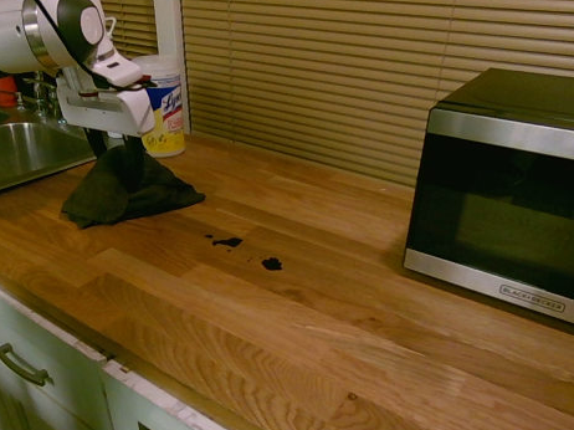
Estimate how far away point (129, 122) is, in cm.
77.6
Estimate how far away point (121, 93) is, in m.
0.743
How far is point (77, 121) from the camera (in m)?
0.858
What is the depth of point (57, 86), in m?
0.837
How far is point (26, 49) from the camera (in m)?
0.643
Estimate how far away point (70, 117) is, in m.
0.865
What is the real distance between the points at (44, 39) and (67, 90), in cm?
19.6
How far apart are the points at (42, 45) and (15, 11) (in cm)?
5.0
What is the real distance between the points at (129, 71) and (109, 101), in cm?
6.3
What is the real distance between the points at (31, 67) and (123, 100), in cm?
13.0
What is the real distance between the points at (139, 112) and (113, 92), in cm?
4.7
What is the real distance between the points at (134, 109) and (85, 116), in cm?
13.2
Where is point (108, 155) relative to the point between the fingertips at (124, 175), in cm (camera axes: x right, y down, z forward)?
-3.2, -3.8, 0.7
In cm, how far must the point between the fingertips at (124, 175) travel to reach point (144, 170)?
5.4
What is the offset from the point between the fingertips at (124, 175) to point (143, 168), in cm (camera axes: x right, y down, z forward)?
4.2, -0.8, -3.7
